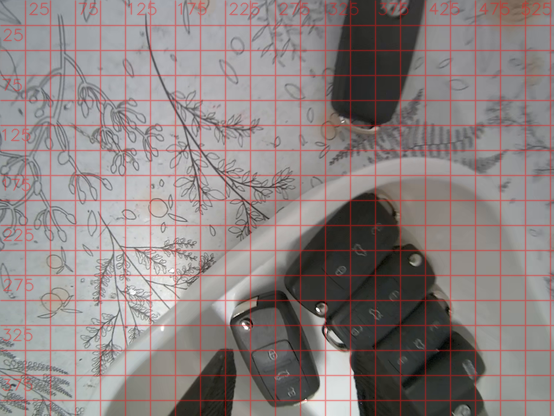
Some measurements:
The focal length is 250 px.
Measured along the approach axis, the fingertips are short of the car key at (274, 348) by 25 mm.
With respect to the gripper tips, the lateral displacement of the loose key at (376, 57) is 38 mm right.
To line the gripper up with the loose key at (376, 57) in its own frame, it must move 98 mm up.
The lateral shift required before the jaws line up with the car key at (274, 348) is 8 mm left.
